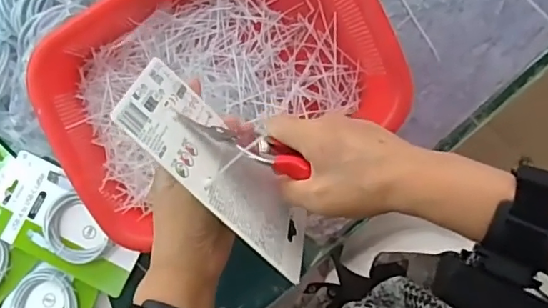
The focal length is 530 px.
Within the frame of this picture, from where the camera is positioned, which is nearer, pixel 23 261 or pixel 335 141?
pixel 335 141

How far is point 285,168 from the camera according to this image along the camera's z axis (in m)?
0.394

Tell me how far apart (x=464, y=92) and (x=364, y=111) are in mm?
110

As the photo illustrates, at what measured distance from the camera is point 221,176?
15.38 inches

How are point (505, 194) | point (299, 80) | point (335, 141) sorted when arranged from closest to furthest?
point (505, 194) < point (335, 141) < point (299, 80)

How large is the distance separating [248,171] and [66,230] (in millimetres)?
289

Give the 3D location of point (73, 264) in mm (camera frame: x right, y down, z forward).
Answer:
(-226, 123, 584)

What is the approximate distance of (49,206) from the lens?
0.593m

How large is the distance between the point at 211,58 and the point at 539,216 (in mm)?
338

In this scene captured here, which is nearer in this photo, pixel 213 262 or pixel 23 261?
pixel 213 262

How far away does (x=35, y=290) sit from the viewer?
592 millimetres

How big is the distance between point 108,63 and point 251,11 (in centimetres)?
16.5

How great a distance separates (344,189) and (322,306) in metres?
0.108

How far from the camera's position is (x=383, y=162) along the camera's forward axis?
376 millimetres

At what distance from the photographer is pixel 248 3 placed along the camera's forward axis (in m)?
0.550

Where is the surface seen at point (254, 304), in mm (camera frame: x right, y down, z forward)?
(-26, 172, 635)

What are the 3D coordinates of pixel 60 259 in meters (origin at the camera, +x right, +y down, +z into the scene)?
(-0.238, 0.116, 0.576)

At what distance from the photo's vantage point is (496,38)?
1.918ft

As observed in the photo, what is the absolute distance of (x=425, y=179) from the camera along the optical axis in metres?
0.366

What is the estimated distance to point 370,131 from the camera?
0.394 metres

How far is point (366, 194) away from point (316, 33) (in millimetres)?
247

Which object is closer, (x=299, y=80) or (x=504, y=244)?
(x=504, y=244)

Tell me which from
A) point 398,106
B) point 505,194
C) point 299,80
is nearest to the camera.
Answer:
point 505,194
